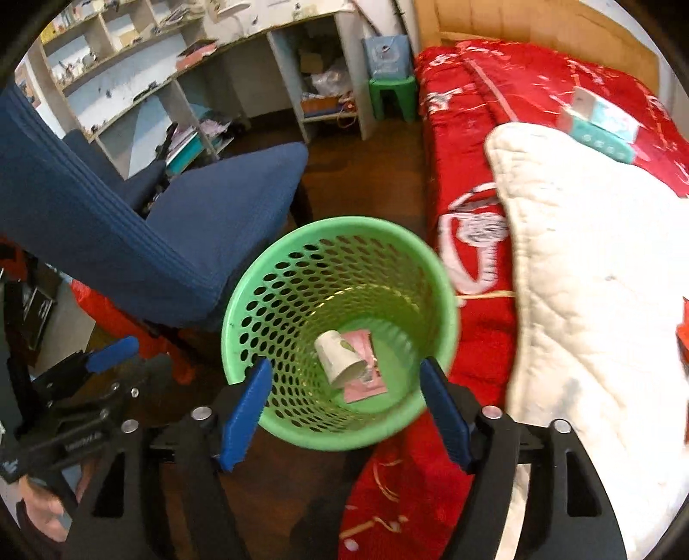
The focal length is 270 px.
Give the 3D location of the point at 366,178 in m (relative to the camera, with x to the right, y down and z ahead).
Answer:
(0.099, -0.508, 1.094)

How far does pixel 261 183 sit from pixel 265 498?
78.8 centimetres

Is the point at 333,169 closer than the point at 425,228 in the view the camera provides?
No

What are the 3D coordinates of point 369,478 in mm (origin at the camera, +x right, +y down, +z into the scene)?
(28, 206, 243)

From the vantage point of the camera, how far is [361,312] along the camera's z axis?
0.50 m

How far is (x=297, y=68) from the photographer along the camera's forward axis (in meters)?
1.03

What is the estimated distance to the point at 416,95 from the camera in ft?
3.79

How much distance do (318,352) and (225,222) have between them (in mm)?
280

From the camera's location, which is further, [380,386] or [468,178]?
[380,386]

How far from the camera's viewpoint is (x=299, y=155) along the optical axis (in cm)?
50.1

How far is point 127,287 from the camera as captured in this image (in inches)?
10.37

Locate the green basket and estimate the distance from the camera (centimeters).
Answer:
(241,310), 32.5 centimeters

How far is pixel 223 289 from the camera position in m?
0.35

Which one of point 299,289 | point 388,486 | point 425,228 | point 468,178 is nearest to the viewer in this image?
point 388,486

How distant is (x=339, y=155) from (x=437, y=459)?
4.440 feet

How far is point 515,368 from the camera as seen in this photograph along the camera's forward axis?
162 millimetres

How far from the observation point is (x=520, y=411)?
0.13 meters

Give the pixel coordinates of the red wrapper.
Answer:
(683, 336)

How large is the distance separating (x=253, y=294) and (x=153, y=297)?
148 millimetres

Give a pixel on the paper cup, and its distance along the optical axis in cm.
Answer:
(340, 358), 43.0 cm
